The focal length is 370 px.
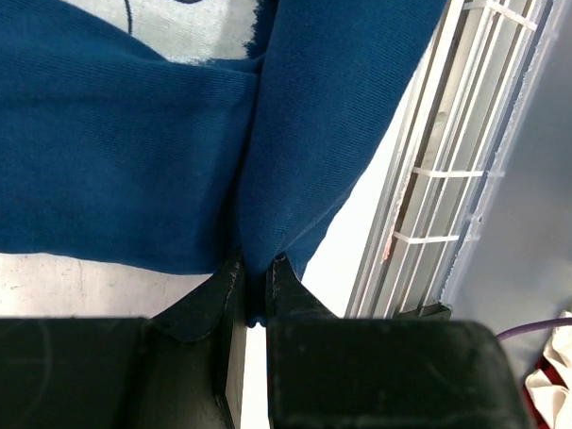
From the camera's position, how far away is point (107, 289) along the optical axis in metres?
0.14

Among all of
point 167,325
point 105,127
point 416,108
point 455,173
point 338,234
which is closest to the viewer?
point 167,325

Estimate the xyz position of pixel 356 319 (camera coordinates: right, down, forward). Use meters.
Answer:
(0.007, 0.010, 0.036)

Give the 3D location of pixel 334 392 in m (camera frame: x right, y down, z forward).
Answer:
(0.004, 0.015, 0.031)

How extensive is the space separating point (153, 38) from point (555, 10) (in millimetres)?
276

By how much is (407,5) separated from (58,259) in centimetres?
14.1

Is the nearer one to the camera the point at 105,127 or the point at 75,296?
the point at 105,127

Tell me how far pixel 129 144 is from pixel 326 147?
0.06 m

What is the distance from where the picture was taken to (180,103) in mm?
121

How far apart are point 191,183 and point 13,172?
5.5 centimetres

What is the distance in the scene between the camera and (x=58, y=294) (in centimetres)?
13.3

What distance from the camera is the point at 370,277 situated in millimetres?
272

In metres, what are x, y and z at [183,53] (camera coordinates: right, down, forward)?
(-0.035, -0.055, 0.124)

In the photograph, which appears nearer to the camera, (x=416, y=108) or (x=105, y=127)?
(x=105, y=127)

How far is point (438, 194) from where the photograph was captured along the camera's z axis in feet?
0.86

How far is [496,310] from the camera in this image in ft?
1.32

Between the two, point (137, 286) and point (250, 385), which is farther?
point (250, 385)

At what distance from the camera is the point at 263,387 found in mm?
220

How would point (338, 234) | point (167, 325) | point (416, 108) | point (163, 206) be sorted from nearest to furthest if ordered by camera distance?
1. point (167, 325)
2. point (163, 206)
3. point (338, 234)
4. point (416, 108)

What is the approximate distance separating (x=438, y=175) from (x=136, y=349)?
0.25 m

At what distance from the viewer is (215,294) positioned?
9.7 centimetres

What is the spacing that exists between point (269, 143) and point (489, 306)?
0.36 m

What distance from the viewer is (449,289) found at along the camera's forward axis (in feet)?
1.04
